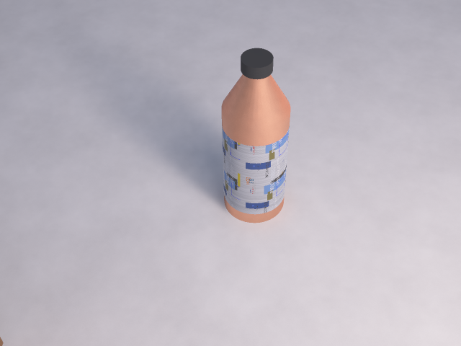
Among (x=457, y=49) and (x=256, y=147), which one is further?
(x=457, y=49)

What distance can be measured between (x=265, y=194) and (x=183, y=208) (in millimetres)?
103

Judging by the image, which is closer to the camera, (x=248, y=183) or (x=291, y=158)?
(x=248, y=183)

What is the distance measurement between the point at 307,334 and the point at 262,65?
25.5 cm

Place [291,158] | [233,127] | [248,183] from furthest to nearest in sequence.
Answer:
[291,158], [248,183], [233,127]

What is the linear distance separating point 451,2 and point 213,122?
0.458 meters

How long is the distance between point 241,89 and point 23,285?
0.297m

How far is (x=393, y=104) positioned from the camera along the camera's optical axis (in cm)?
83.1

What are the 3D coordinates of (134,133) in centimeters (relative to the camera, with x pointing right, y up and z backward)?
(-12.1, 4.9, -79.8)

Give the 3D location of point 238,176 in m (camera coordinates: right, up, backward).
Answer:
(0.008, -0.003, -0.651)

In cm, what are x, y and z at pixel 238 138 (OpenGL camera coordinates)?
(0.8, 3.3, -61.2)

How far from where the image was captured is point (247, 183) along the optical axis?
65.3 centimetres

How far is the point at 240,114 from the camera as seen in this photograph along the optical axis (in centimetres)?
59.7

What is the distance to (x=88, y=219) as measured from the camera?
704mm

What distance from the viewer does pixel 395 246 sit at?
2.211ft

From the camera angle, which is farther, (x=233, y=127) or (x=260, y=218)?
(x=260, y=218)

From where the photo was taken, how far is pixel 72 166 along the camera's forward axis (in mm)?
761

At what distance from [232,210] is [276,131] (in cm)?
13.0

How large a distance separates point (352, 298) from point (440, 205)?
0.539 ft

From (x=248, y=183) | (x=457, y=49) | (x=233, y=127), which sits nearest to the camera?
(x=233, y=127)

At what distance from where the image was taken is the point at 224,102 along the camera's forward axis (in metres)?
0.619

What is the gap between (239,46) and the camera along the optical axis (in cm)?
92.2

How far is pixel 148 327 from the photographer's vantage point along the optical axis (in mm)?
611
